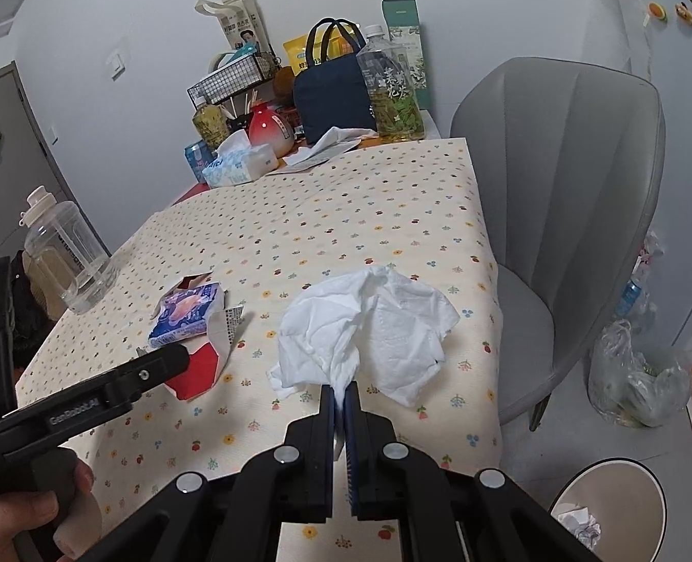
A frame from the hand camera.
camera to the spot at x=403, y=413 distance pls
About 15.6 centimeters.
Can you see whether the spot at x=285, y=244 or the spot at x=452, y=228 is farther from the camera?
The spot at x=285, y=244.
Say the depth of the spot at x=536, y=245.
About 54.2 centimeters.
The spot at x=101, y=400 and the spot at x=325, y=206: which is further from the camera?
The spot at x=325, y=206.
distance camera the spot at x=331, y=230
About 33.1 centimeters.
